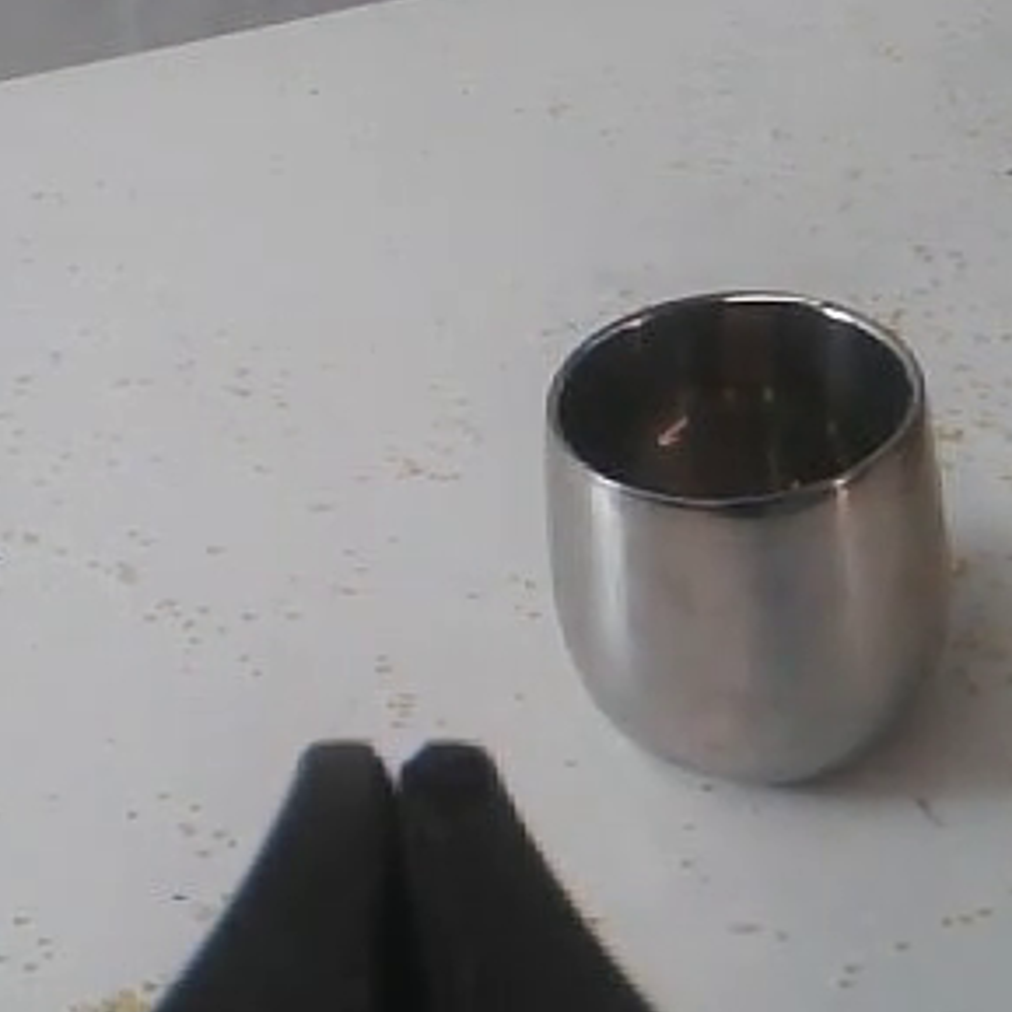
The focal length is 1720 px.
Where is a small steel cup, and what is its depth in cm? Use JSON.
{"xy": [691, 611], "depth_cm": 29.4}
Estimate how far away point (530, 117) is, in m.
0.591
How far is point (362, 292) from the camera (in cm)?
50.8
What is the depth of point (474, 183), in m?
0.557
